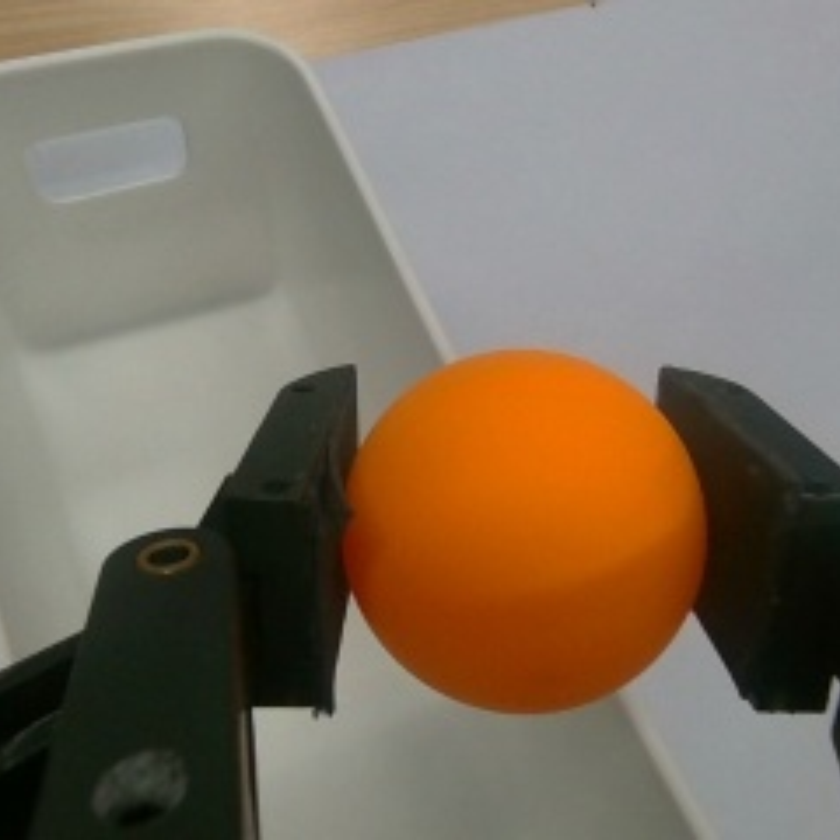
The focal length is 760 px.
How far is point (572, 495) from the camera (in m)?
0.08
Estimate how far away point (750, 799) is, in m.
0.22
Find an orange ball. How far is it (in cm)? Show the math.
Pixel: (526, 537)
Edges: (397, 404), (652, 659)
Span in the image = sqrt((652 - 397)^2 + (659 - 404)^2) = 361 px
True span: about 4.2 cm
Depth = focal length * true span / span in the image = 760 * 4.2 / 361 = 8.8 cm
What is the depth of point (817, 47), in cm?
37.6
